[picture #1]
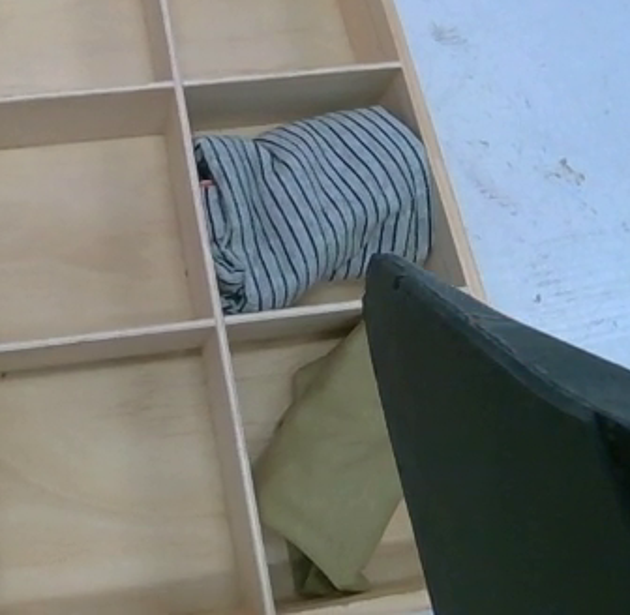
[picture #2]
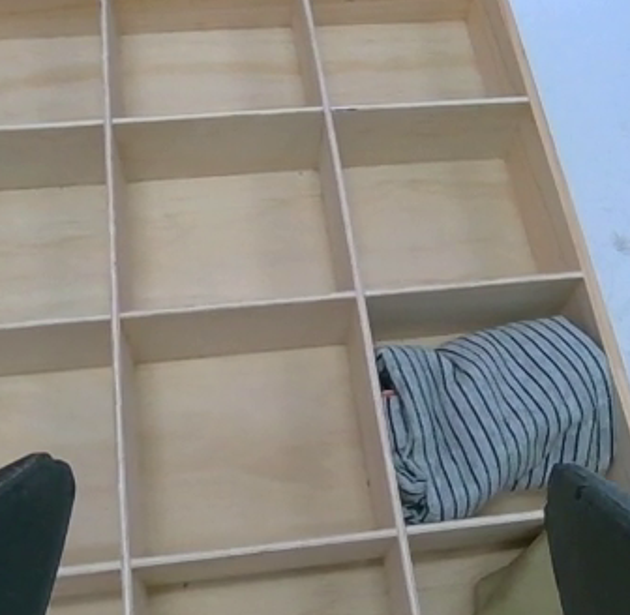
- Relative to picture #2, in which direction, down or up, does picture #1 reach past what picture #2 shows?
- down
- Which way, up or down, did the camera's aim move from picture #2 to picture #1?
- down
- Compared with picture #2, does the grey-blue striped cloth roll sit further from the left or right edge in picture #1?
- right
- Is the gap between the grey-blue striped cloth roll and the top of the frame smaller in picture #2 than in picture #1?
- no
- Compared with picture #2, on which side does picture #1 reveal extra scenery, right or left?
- right
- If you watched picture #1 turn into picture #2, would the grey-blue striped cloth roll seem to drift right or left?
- right
